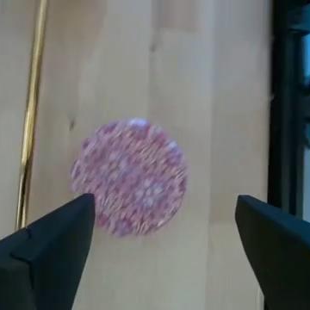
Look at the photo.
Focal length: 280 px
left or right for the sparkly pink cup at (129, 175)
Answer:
left
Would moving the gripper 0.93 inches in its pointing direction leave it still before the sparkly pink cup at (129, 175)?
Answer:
Yes
